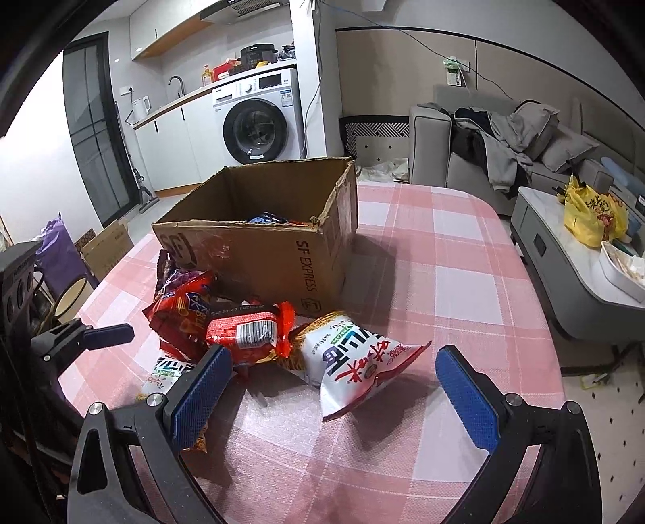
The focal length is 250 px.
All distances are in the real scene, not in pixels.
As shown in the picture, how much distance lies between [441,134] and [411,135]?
0.775ft

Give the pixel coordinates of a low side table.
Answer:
(564, 282)

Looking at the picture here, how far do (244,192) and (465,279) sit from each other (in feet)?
1.15

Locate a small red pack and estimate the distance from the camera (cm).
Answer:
(246, 331), 18.1 cm

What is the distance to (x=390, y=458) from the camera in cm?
15.2

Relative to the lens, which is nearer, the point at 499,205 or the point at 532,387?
the point at 532,387

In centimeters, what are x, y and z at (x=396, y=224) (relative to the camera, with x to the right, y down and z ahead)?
(10.0, -8.8, 38.5)

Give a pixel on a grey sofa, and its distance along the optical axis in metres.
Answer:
[463, 175], 1.162 metres

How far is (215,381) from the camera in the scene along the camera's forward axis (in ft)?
0.30

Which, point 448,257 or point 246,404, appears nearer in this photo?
point 246,404

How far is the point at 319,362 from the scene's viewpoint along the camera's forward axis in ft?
0.55

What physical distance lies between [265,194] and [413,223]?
0.24m

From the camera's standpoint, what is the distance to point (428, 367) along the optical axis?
20.8 centimetres

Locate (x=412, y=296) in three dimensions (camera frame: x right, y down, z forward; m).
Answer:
(0.089, 0.020, 0.273)

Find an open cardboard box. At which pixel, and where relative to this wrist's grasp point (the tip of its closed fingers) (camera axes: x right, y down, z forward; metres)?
(258, 250), offset (-0.067, -0.061, 0.080)

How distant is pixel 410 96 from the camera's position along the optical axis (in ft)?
5.01

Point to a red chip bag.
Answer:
(182, 310)

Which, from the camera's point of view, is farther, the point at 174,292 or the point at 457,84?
the point at 457,84

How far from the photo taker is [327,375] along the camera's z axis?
0.515 ft

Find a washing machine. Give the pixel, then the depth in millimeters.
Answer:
[258, 121], 1486 millimeters

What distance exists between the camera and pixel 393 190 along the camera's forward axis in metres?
0.48

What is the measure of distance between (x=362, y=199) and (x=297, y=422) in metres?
0.40

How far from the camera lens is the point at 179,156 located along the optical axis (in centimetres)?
184.0
